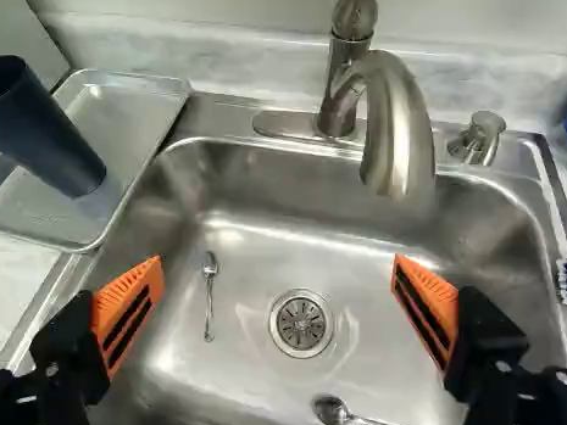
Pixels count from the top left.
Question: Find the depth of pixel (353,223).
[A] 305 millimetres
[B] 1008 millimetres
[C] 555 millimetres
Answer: [C] 555 millimetres

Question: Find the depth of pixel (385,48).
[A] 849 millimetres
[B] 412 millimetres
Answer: [B] 412 millimetres

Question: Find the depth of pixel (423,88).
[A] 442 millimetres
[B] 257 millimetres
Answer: [A] 442 millimetres

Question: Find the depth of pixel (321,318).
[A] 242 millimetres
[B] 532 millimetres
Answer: [B] 532 millimetres

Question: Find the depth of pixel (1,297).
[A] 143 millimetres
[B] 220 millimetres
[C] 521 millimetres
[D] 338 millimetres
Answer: [D] 338 millimetres

